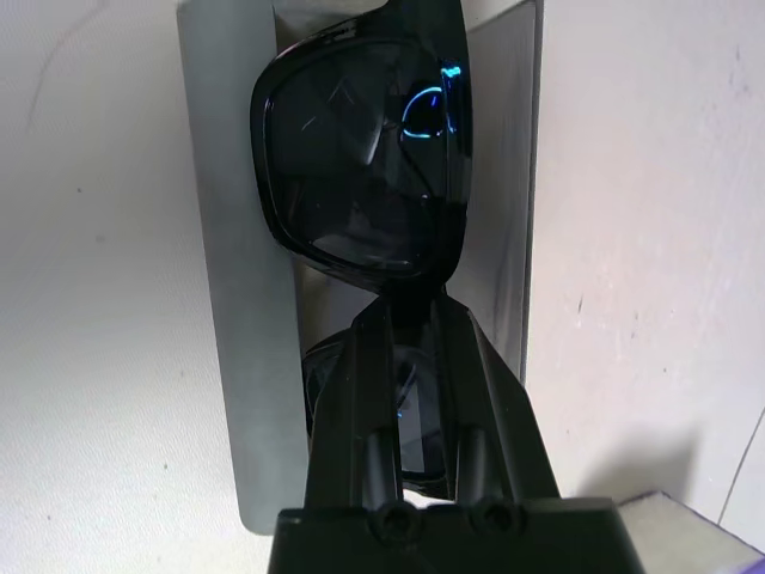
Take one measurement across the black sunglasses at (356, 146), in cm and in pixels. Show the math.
Actual size ≈ 5.4 cm
Endpoints: (252, 146), (471, 146)
Apparent size = 471 - 252 = 219 px
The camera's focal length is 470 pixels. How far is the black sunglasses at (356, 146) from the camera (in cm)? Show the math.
Depth = focal length · actual size / apparent size = 470 · 5.4 / 219 = 11.6 cm
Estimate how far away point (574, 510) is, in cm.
6.3
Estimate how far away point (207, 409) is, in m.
0.16
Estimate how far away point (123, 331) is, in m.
0.14
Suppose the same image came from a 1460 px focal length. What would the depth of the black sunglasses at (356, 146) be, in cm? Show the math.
Depth = focal length · actual size / apparent size = 1460 · 5.4 / 219 = 36.0 cm
